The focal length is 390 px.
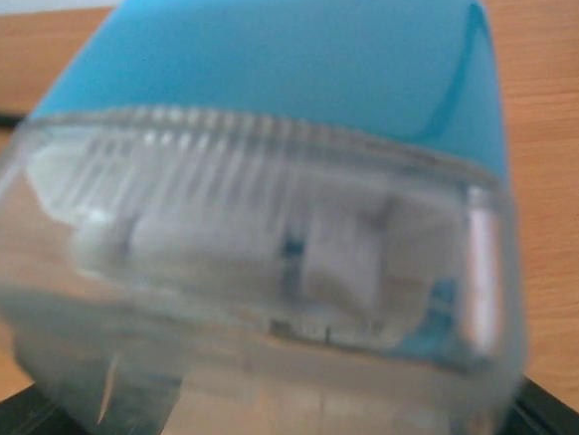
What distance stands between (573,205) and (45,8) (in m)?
0.544

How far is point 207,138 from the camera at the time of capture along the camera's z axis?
344 mm

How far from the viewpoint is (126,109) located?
13.60 inches

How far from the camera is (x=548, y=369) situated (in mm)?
197

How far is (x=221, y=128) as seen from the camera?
34.6 centimetres

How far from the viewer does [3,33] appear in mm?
408

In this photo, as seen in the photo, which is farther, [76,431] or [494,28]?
[494,28]

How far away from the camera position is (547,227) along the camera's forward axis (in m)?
0.242

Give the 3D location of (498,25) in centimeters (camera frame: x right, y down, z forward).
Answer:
(20.0, -18.4, 36.5)

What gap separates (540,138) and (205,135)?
26.7cm

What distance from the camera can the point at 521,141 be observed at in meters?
0.282

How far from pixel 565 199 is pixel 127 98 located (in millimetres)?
355

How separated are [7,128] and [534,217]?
0.337m

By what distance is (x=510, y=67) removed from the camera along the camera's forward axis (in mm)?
329

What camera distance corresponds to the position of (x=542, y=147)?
278 mm

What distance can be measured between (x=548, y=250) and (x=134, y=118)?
1.092ft

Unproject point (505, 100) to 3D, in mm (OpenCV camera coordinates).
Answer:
(174, -94, 308)

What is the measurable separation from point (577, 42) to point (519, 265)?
250 mm

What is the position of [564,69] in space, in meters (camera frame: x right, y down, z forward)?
(0.234, -0.126, 0.324)
